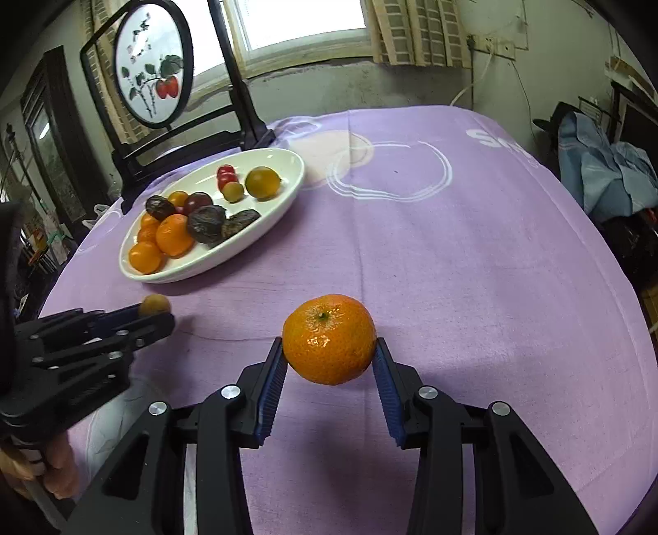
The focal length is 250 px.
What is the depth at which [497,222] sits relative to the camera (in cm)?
18.9

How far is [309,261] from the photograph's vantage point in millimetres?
207

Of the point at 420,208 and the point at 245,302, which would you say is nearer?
the point at 245,302

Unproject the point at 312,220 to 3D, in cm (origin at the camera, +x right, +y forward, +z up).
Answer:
(-1.7, 24.0, 5.8)

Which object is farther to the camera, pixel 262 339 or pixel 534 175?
pixel 534 175

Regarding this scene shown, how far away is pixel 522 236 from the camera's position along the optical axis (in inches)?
6.84

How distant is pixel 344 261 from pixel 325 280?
0.073 feet

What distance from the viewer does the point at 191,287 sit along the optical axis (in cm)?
21.4

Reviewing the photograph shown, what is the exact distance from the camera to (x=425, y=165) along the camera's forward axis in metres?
0.259

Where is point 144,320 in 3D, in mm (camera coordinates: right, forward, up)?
(-120, 130, -26)

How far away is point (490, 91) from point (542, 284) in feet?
3.353

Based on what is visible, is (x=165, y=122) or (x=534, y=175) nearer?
(x=534, y=175)

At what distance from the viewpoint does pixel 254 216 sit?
0.218 m

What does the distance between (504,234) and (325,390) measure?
7.45 inches

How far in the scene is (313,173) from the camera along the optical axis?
295mm

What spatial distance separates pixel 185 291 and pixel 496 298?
261 millimetres

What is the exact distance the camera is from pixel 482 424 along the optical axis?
0.203 feet
